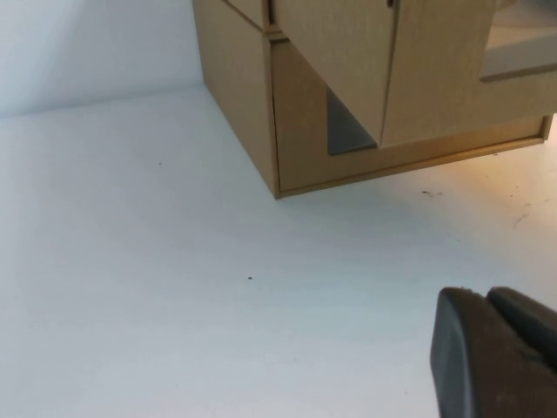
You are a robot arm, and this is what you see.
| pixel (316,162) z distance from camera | 44.8 cm |
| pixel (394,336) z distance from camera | 31.4 cm |
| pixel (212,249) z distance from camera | 39.5 cm |
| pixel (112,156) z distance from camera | 53.8 cm |
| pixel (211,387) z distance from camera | 29.0 cm |
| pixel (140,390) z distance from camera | 29.1 cm |
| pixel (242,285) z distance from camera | 35.9 cm |
